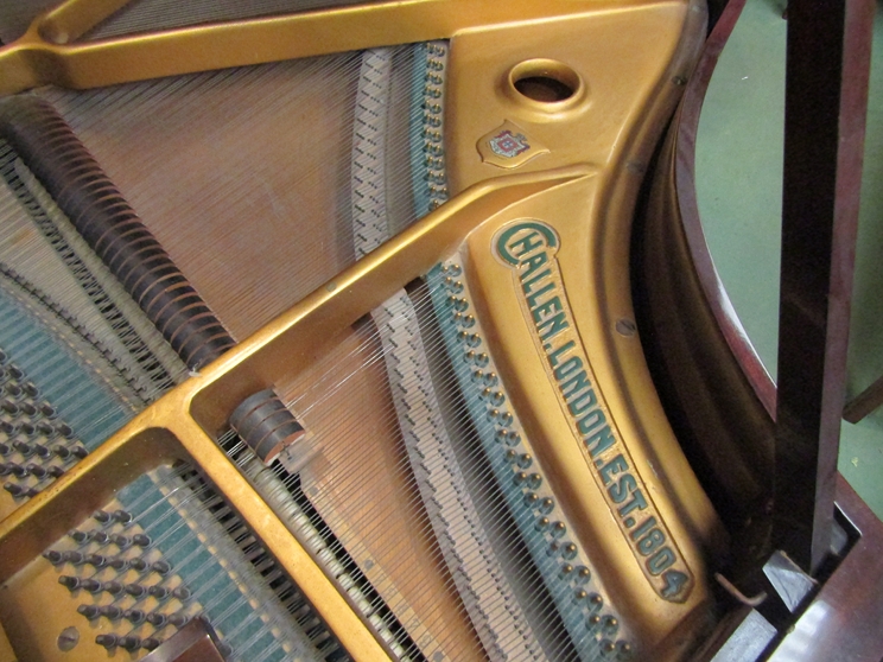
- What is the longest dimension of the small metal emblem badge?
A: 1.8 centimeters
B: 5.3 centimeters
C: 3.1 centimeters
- B
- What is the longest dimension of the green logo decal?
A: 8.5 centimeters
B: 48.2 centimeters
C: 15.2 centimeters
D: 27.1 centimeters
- D
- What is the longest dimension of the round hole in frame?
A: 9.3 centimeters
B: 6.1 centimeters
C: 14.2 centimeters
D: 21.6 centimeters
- B
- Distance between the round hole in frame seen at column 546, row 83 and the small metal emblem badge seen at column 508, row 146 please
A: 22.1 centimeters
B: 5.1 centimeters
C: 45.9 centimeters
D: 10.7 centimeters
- D
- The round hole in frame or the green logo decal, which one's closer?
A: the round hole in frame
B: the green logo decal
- B
